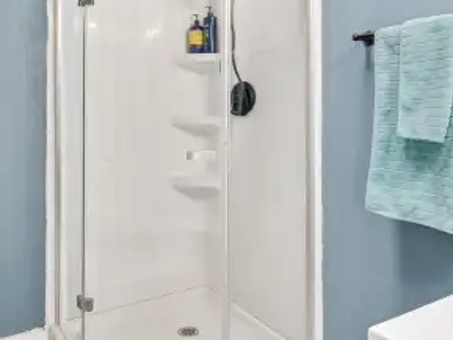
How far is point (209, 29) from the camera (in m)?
2.385
